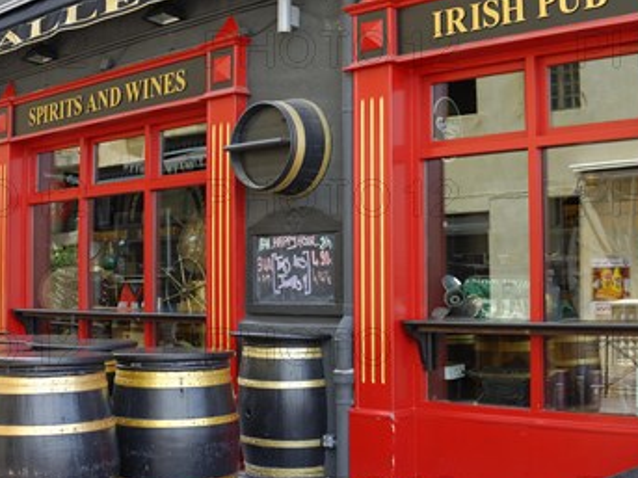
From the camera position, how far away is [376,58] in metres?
6.25

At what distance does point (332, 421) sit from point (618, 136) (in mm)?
2589

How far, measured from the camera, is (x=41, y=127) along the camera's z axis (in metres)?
9.32

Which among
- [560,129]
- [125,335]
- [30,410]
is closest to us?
[30,410]

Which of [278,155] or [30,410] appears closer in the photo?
[30,410]

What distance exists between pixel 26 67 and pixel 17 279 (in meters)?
2.04

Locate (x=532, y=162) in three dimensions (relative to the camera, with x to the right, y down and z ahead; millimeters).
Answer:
(1264, -451, 5779)

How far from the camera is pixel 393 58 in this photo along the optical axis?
6185mm

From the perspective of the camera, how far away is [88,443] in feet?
15.6

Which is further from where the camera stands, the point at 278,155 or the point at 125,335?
the point at 125,335

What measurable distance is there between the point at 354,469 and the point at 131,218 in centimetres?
337

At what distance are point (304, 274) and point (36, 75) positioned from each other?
13.5 feet

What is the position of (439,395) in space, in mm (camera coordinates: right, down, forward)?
(760, 983, 6172)

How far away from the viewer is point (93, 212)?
29.4 ft

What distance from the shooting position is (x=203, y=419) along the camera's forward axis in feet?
16.8

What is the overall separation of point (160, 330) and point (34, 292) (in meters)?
2.27

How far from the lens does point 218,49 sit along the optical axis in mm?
7351

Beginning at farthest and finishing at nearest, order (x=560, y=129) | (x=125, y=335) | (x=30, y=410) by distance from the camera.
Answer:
(x=125, y=335), (x=560, y=129), (x=30, y=410)

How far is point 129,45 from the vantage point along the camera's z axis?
8378 millimetres

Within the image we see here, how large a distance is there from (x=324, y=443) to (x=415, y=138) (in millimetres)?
2049

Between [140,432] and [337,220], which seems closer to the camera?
[140,432]

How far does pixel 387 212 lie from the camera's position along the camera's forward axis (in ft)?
20.2

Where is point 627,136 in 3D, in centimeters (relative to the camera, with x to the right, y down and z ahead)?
(171, -57, 539)
